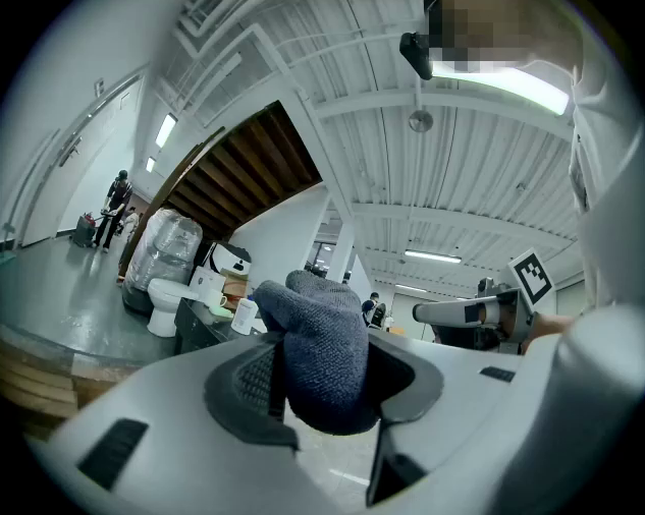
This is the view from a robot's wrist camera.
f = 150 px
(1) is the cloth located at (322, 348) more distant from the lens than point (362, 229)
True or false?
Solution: false
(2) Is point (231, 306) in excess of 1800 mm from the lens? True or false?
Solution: false
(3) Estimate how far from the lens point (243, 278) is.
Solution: 170.6 cm
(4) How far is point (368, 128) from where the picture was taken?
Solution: 135.3 cm
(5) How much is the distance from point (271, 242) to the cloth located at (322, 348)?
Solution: 223.9 cm
